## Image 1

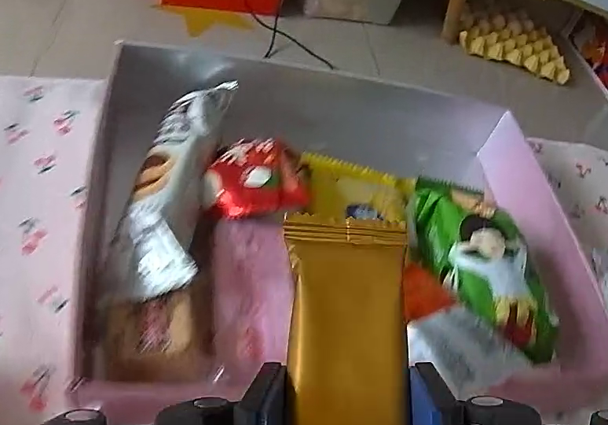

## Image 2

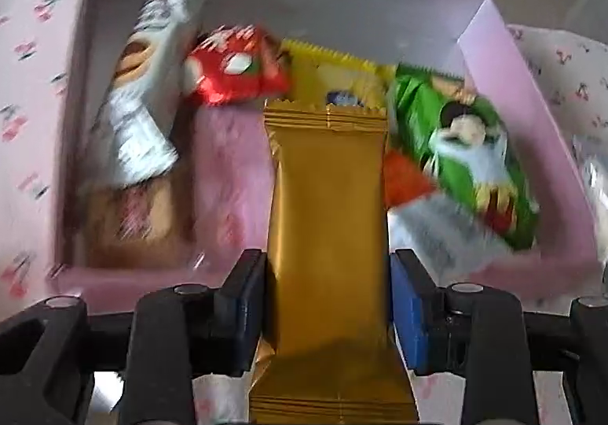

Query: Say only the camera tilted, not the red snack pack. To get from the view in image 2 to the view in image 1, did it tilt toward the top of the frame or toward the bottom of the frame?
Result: toward the top of the frame
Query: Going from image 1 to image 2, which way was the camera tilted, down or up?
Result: down
